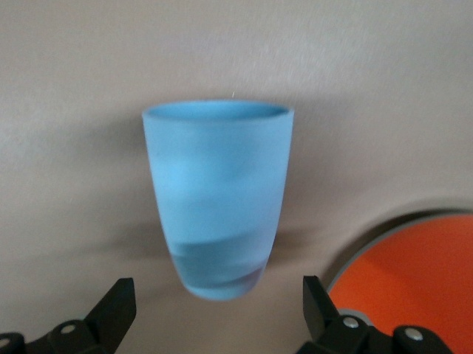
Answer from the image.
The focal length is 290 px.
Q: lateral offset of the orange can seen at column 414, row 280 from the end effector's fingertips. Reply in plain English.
The off-center distance of the orange can seen at column 414, row 280 from the gripper centerline is 11.1 cm to the right.
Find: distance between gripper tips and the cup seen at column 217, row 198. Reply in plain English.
The cup seen at column 217, row 198 sits 5.0 cm from the gripper's fingertips.
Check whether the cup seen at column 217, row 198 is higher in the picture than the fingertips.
Yes.
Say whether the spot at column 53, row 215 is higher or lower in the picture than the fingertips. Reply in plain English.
In the picture, the spot at column 53, row 215 appears higher than the fingertips.
